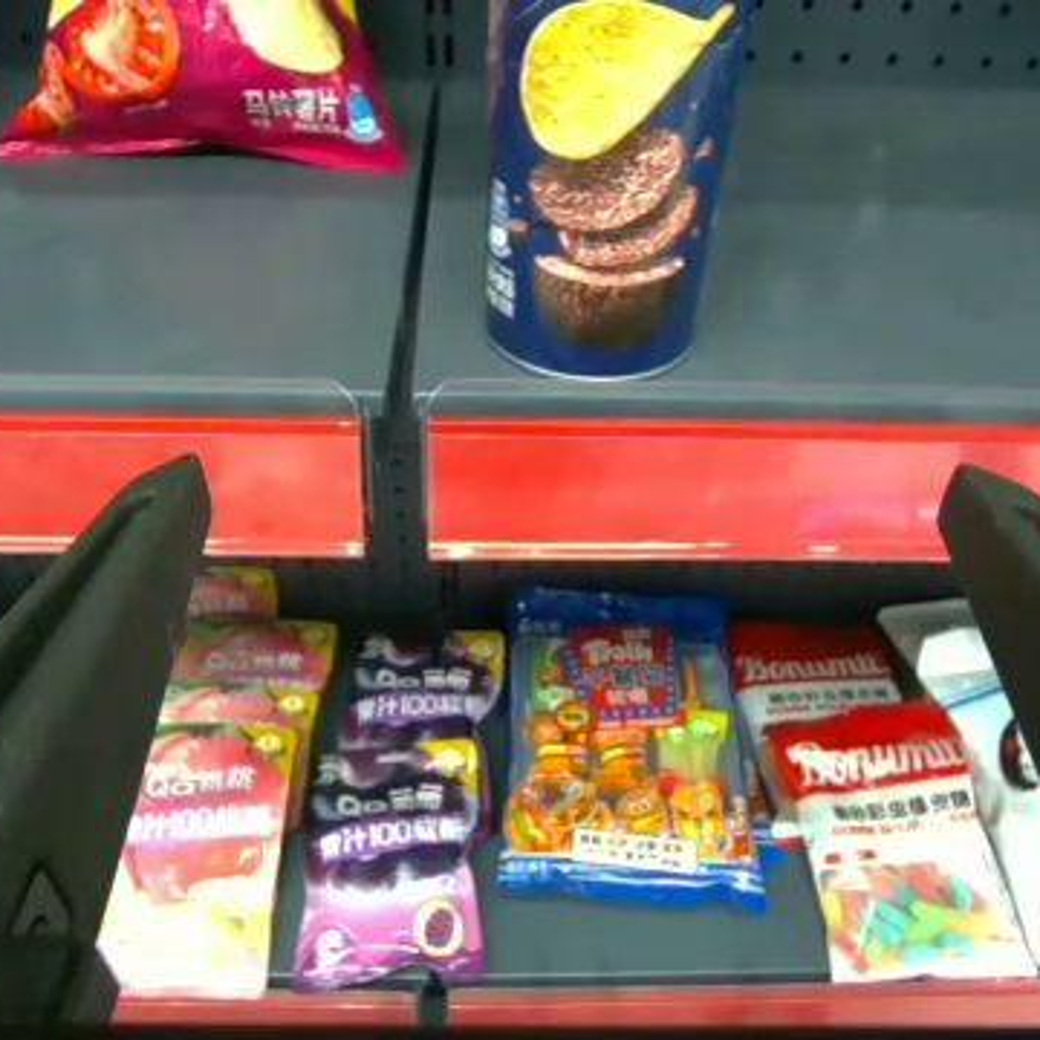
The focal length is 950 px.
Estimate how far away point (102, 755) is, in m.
0.090
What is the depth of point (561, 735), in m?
0.641
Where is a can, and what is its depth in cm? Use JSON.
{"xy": [611, 70], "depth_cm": 21.8}
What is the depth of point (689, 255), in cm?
25.5
